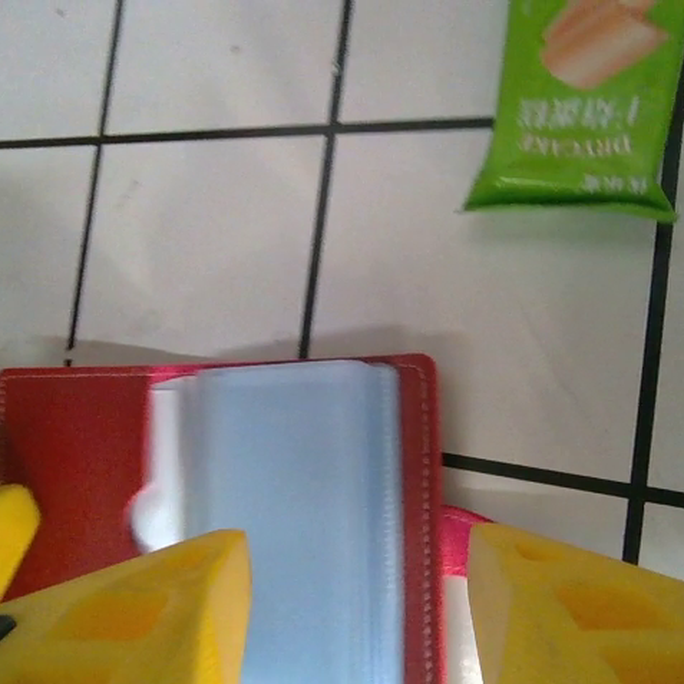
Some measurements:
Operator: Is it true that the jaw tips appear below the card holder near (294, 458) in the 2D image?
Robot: Yes.
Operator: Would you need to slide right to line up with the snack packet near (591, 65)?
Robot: Yes.
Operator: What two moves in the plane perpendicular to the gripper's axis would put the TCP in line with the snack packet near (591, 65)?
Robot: Right 0.061 m, then up 0.073 m.
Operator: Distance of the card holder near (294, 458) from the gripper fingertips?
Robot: 0.076 m.
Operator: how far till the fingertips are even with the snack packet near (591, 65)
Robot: 0.092 m.
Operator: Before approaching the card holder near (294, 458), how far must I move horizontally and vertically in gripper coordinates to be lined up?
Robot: Left 0.017 m, then down 0.031 m.
